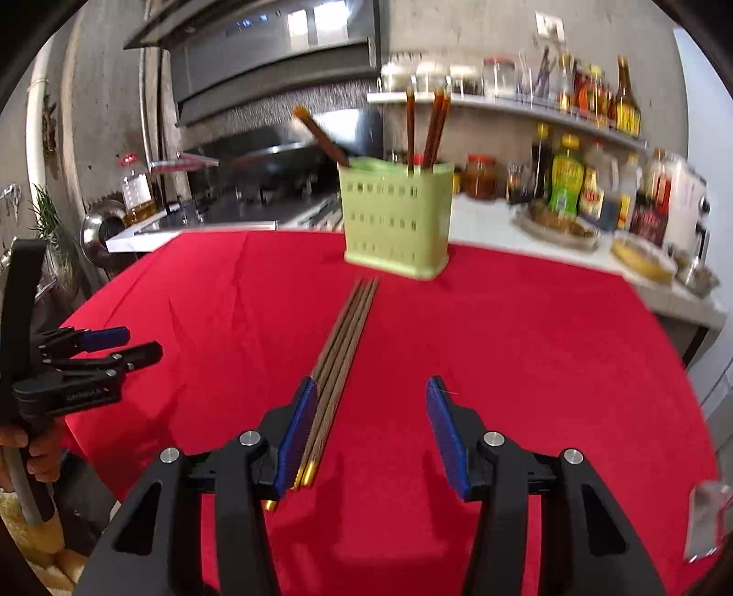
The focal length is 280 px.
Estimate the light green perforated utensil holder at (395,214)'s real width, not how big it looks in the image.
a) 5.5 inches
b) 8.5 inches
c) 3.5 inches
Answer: a
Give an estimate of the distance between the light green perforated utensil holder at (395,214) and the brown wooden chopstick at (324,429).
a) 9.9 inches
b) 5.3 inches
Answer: a
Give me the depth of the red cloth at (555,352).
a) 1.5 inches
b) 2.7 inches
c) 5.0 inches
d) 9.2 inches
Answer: d
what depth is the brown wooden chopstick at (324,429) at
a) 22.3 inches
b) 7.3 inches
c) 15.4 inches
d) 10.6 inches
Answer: b
